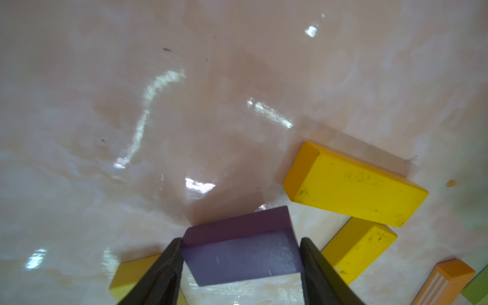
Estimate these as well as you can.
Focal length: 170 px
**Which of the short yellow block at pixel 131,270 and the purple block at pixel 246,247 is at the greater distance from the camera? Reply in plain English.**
Between the short yellow block at pixel 131,270 and the purple block at pixel 246,247, the more distant from the lens is the short yellow block.

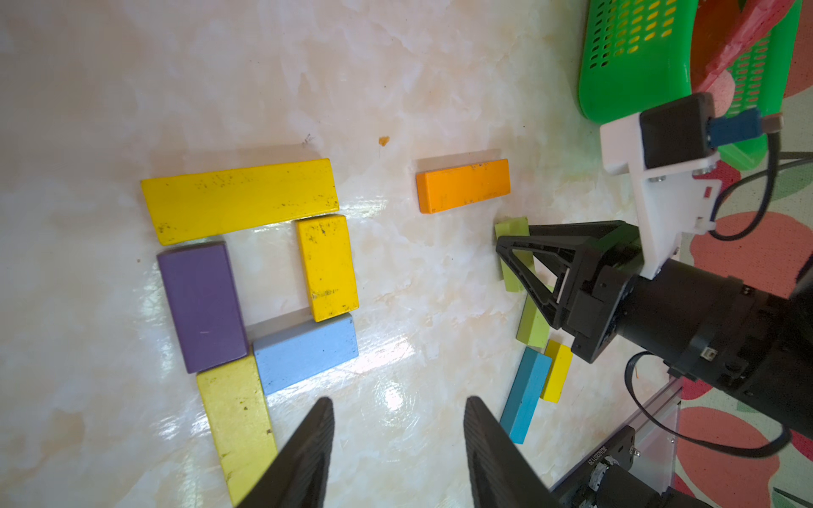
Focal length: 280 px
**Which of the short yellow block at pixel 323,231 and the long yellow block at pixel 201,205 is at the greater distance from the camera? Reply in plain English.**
Between the short yellow block at pixel 323,231 and the long yellow block at pixel 201,205, the more distant from the lens is the short yellow block.

